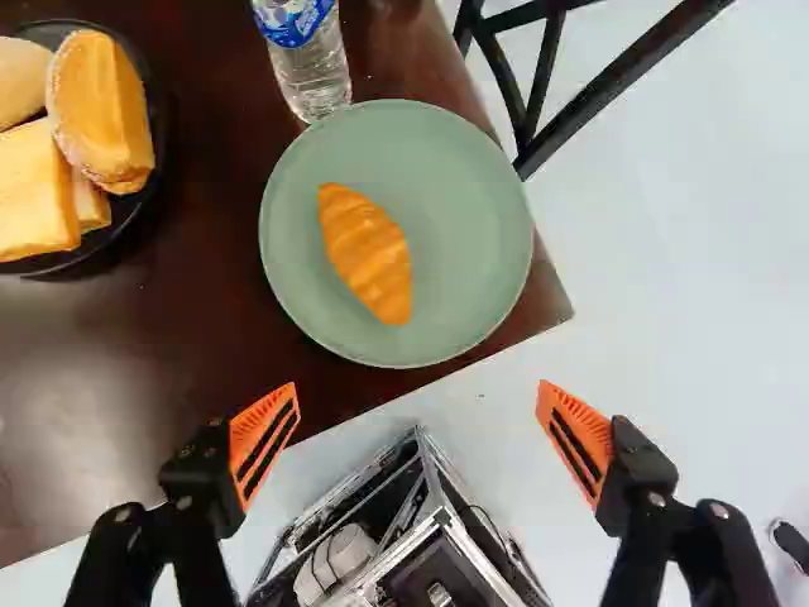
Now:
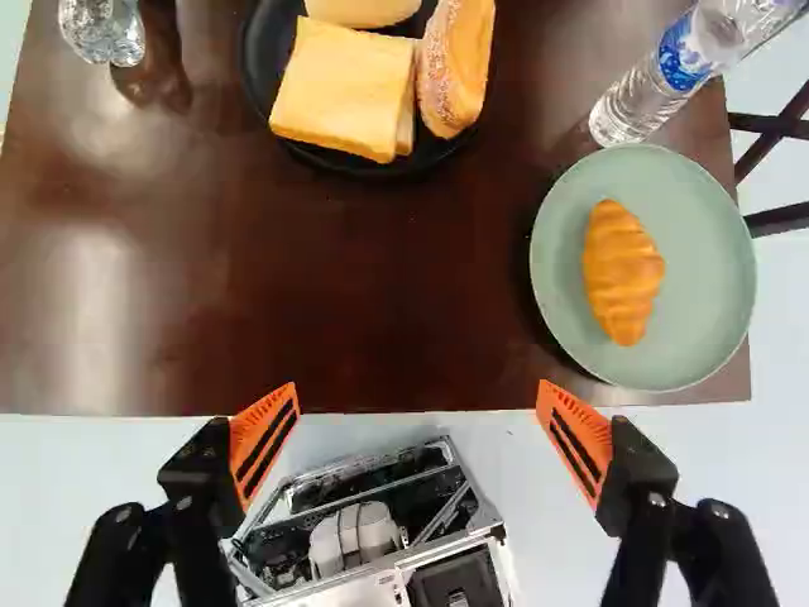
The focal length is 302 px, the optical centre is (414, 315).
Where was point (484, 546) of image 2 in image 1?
[442, 531]
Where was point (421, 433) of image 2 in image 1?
[394, 431]
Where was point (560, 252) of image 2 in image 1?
[302, 256]
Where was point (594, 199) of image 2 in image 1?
[316, 186]
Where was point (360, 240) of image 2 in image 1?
[98, 331]
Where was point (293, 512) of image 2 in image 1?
[300, 556]
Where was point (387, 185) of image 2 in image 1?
[103, 263]
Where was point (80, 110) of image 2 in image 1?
out of view
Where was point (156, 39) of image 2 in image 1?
out of view
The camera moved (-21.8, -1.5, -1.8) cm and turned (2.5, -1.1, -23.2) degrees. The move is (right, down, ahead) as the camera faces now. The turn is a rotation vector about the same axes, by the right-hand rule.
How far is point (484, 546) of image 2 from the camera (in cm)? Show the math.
Match in image 1: (442, 531)
Lens distortion: small
Corrected for the turn = (442, 531) rotated by (-2.5, 1.1, 23.2) degrees = (356, 546)
Shift in x = 356 − 484 = -128 px
Pixels from centre = 356 − 414 = -58 px
Depth = (focal length × move right − pixels from centre × move ahead) / shift = (302 × (-21.8) − (-58) × (-1.8)) / (-128) = (-6583.6 − 104.4) / (-128) = -6688 / (-128) = 52.2 cm
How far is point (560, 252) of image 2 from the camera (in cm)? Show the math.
Match in image 1: (302, 256)
Lens distortion: small
Corrected for the turn = (302, 256) rotated by (-2.5, 1.1, 23.2) degrees = (339, 232)
Shift in x = 339 − 560 = -221 px
Pixels from centre = 339 − 414 = -75 px
Depth = (focal length × move right − pixels from centre × move ahead) / shift = (302 × (-21.8) − (-75) × (-1.8)) / (-221) = (-6583.6 − 135) / (-221) = -6718.6 / (-221) = 30.4 cm
